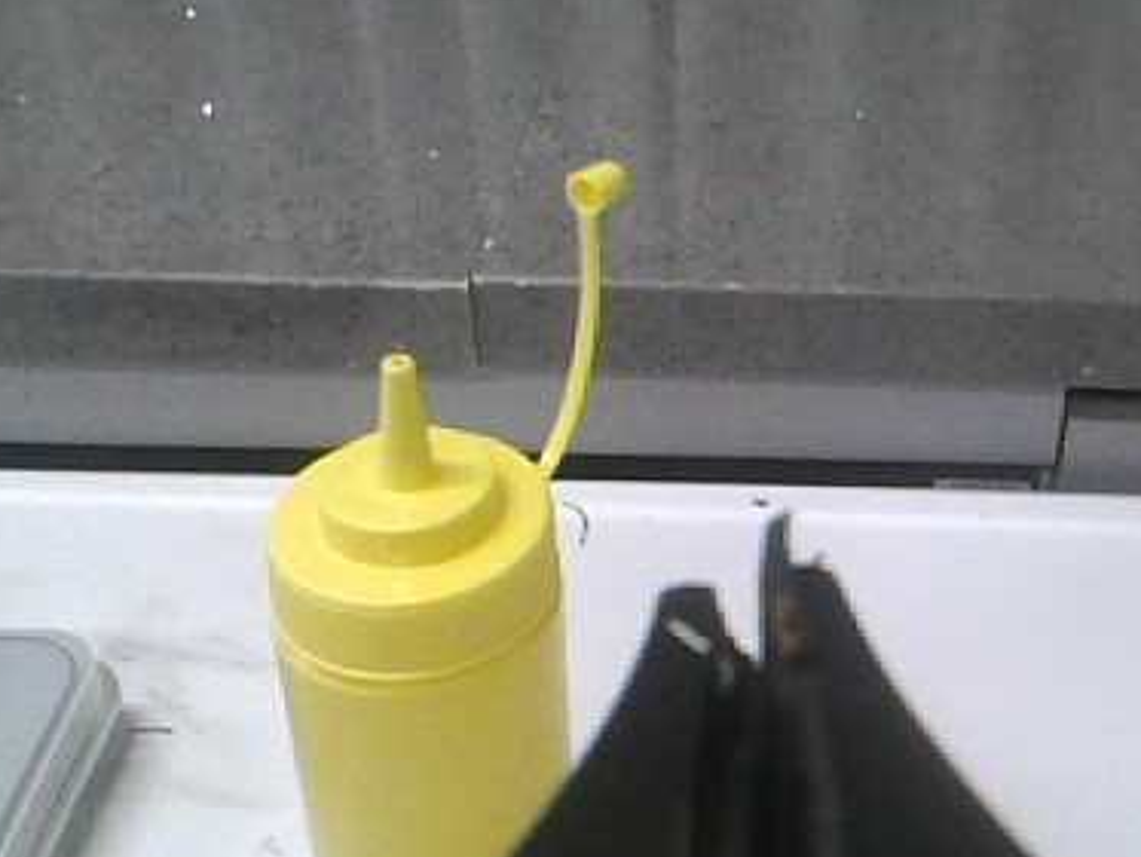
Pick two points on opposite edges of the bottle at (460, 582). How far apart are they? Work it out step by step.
Physical span ≈ 6.1 cm
Edges: (273, 562), (562, 593)
Apparent span = √((562 - 273)² + (593 - 562)²) = 291 px
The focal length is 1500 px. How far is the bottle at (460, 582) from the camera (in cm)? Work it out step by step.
Depth = focal length · physical span / apparent span = 1500 · 6.1 / 291 = 31.4 cm
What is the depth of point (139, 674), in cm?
50.8
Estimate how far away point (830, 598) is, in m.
0.106
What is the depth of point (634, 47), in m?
0.761
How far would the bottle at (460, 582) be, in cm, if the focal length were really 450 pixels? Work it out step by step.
Depth = focal length · physical span / apparent span = 450 · 6.1 / 291 = 9.4 cm
